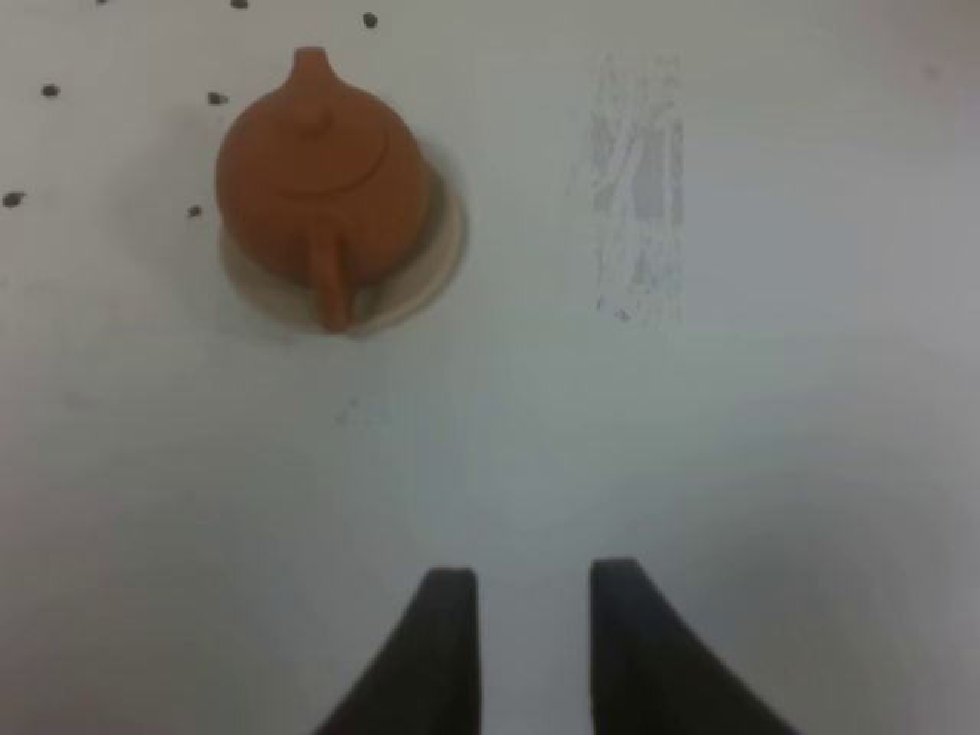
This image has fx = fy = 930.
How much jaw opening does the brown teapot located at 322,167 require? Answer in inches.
3.4 in
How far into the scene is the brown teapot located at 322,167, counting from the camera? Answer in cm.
36.3 cm
